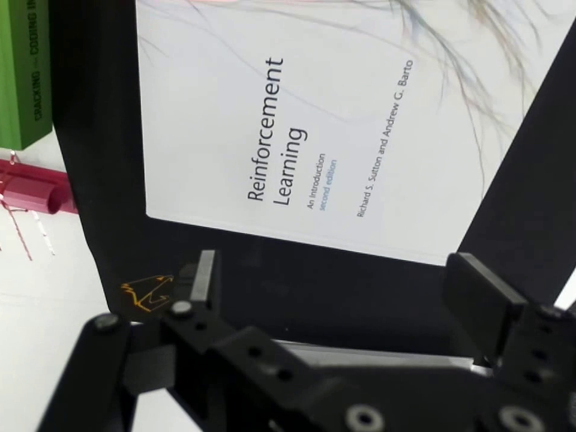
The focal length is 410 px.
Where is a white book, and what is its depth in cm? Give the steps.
Position in the image: (334, 108)
Edges: (143, 132), (515, 132)
Size in the image = 515 - 143 = 372 px
Physical size: about 23.8 cm
Distance from the camera = focal length * physical size / size in the image = 410 * 23.8 / 372 = 26.2 cm
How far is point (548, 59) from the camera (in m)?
0.226
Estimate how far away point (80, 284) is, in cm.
45.2
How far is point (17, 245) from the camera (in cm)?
43.4
